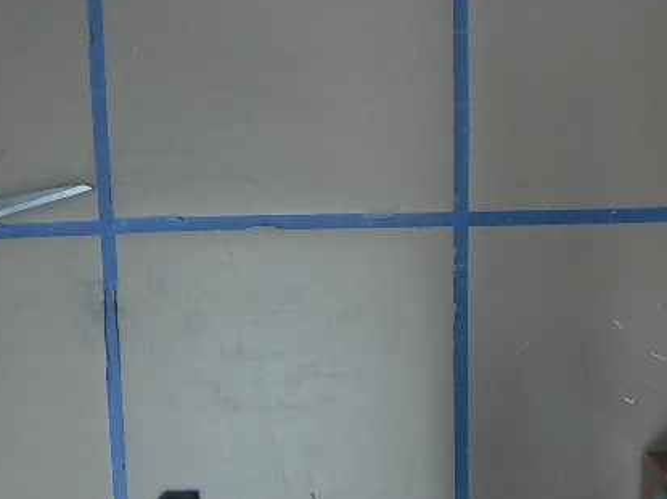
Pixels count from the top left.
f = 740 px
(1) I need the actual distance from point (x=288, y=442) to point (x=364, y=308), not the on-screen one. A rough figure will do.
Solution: Best guess: 0.11 m.
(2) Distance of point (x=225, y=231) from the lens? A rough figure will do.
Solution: About 0.51 m.
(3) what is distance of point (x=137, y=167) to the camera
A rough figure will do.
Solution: About 0.52 m from the camera.
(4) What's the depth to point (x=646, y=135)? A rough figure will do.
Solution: Maybe 0.48 m.
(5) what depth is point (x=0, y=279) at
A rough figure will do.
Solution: I'd say 0.53 m.
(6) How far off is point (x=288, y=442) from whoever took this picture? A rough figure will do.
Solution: 0.51 m, roughly.
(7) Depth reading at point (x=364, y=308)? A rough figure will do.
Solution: About 0.50 m.
